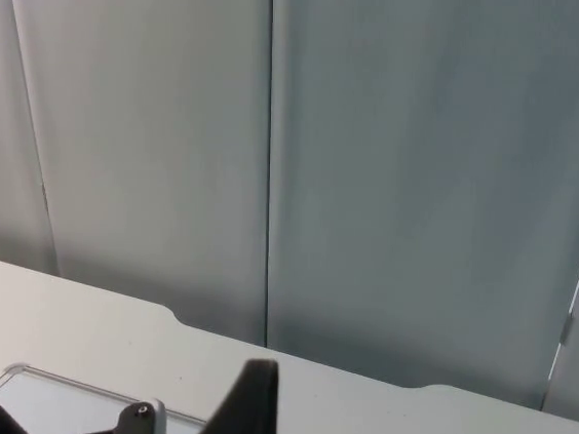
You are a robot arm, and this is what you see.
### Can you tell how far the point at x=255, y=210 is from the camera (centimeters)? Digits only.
86.1

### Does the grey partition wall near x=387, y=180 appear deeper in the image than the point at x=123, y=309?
no

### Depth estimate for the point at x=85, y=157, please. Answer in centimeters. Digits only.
94.9

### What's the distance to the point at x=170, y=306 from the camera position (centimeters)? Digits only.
102.0

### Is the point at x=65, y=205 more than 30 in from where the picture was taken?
yes

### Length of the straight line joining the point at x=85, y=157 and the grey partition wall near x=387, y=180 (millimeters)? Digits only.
467

